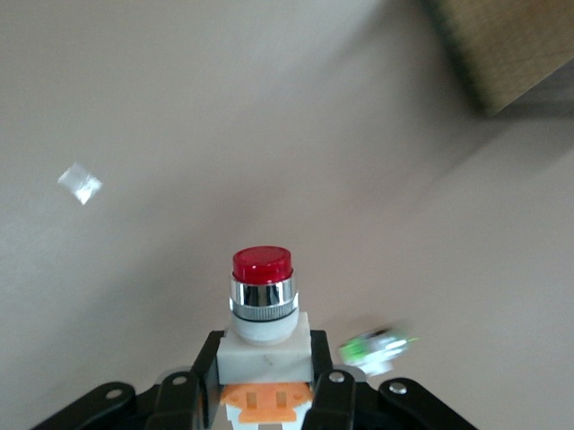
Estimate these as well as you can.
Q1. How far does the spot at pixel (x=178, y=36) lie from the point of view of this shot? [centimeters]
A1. 30.0

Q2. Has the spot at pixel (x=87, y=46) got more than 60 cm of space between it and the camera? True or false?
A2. False.

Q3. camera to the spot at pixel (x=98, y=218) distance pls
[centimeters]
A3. 33.3

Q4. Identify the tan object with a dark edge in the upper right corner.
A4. It looks like part of a tan box or block with a faint grid pattern on its surface.

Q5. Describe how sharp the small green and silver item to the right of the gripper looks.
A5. Blurry and out of focus

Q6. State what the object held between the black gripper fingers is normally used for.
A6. Being pressed to trigger something

